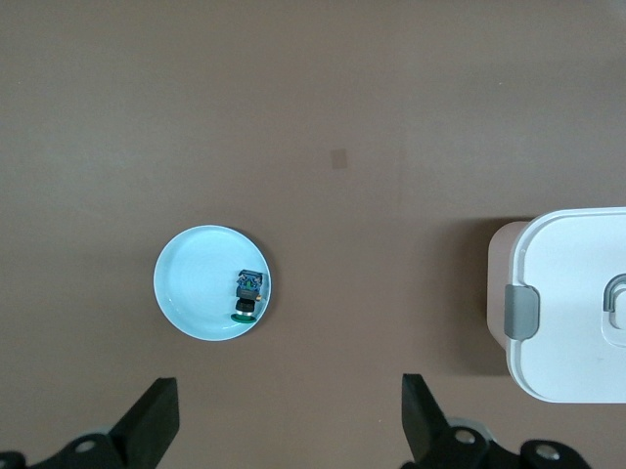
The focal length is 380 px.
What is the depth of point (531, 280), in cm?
43.9
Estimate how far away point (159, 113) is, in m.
0.58
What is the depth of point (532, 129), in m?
0.57
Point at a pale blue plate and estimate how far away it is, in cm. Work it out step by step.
Position in the image: (191, 293)
Opposite edges: (154, 282), (271, 282)
Apparent span = 271 - 154 = 117 px
Physical span ~ 18.5 cm
Distance from the camera = focal length * physical span / apparent span = 380 * 18.5 / 117 = 60.1 cm
